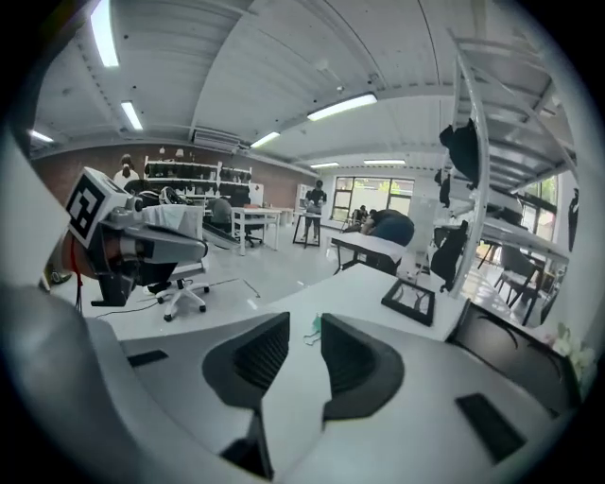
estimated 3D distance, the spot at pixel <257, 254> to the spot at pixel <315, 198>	1.8 m
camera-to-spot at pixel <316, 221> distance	3.4 m
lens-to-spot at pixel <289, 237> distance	3.9 m
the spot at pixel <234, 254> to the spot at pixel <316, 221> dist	2.0 m
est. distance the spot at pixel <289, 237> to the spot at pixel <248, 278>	2.2 m
